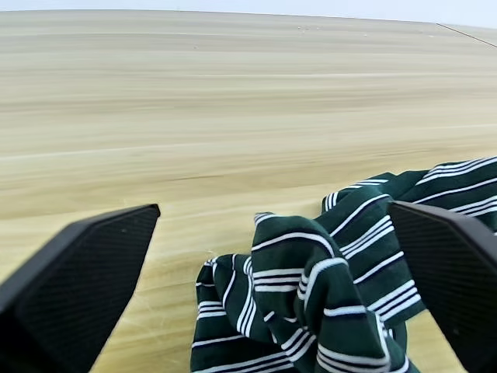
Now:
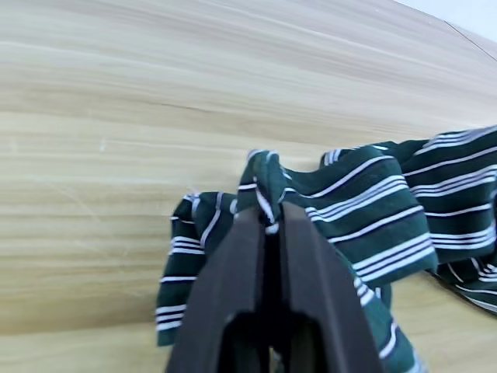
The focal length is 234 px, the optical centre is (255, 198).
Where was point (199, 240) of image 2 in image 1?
[221, 302]
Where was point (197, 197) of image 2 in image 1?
[214, 262]
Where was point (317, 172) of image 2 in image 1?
[320, 218]
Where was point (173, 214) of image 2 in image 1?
[197, 281]
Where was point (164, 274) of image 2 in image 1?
[194, 339]
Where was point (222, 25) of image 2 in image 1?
[220, 93]
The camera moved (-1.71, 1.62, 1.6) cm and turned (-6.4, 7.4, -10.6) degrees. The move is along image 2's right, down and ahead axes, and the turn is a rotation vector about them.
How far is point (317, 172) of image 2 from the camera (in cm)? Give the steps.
Same point in image 1: (320, 218)
Lens distortion: small
Without the rotation = (320, 218) rotated by (6.4, -7.4, 10.6) degrees = (286, 200)
Disparity in x = 286 − 317 = -31 px
Pixels from centre = 286 − 255 = 31 px
Depth = (focal length × move right − pixels from centre × move ahead) ÷ disparity = (234 × (-1.71) − 31 × 1.6) ÷ (-31) = (-400.14 − 49.6) ÷ (-31) = -449.74 ÷ (-31) = 14.5 cm
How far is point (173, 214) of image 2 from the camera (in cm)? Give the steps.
Same point in image 1: (197, 281)
Lens distortion: small
Without the rotation = (197, 281) rotated by (6.4, -7.4, 10.6) degrees = (154, 241)
Disparity in y = 241 − 214 = 27 px
Pixels from centre = 241 − 198 = 43 px
Depth = (focal length × move down − pixels from centre × move ahead) ÷ disparity = (234 × 1.62 − 43 × 1.6) ÷ 27 = (379.08 − 68.8) ÷ 27 = 310.28 ÷ 27 = 11.5 cm
